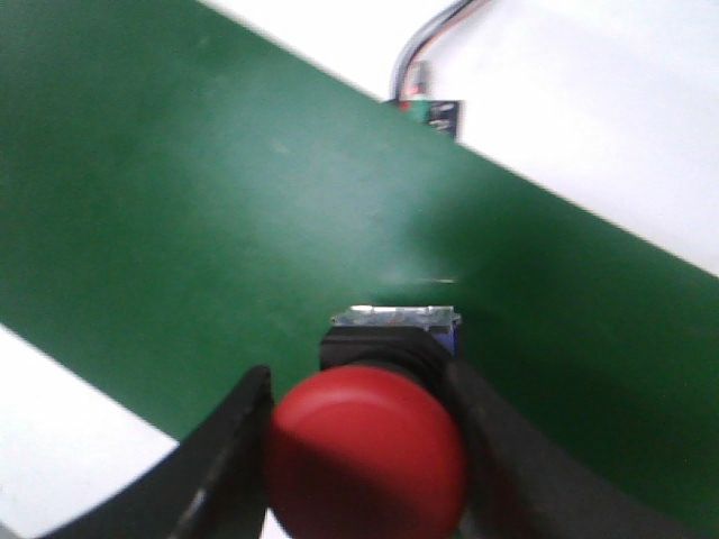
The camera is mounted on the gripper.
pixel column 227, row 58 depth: 20.2 cm
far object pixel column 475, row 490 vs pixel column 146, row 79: Pixel column 146, row 79
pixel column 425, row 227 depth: 19.3 cm
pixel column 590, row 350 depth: 18.6 cm
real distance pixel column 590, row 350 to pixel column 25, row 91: 23.6 cm
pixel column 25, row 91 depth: 22.4 cm
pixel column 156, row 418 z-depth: 21.9 cm
